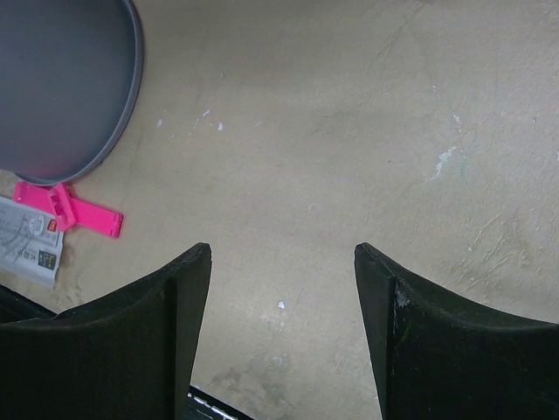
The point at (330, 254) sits 26.4 cm from the camera.
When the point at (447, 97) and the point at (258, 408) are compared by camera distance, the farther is the point at (258, 408).
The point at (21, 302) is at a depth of 39.3 cm.
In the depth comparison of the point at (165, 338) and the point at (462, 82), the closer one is the point at (165, 338).
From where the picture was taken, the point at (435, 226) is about 23.8 cm away.
